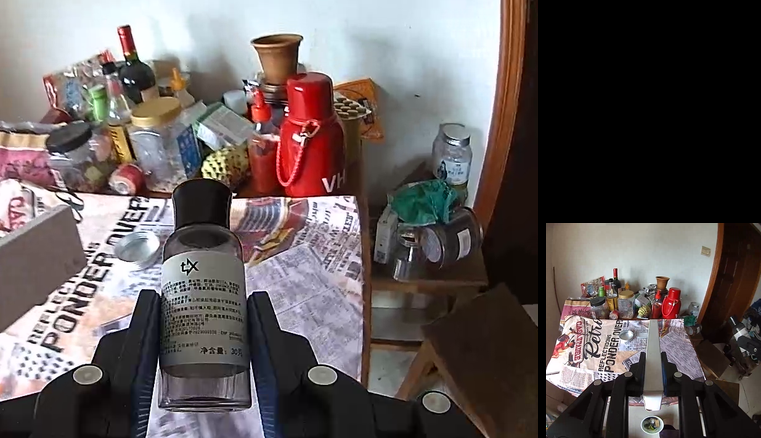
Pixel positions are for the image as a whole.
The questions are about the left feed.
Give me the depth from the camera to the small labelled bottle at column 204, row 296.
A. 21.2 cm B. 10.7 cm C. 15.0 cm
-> B
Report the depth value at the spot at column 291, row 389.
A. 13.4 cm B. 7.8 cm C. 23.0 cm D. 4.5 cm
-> B
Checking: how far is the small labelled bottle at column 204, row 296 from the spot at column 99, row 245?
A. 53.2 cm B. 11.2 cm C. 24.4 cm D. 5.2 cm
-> A
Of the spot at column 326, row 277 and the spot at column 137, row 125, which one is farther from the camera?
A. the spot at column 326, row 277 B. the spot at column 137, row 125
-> B
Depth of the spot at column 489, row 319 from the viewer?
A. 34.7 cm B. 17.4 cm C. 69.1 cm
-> C
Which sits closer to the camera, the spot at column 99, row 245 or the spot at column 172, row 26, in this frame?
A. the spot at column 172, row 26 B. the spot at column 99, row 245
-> B
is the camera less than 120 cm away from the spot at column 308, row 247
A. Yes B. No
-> A
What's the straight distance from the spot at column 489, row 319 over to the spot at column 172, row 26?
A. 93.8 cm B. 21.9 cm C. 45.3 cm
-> A
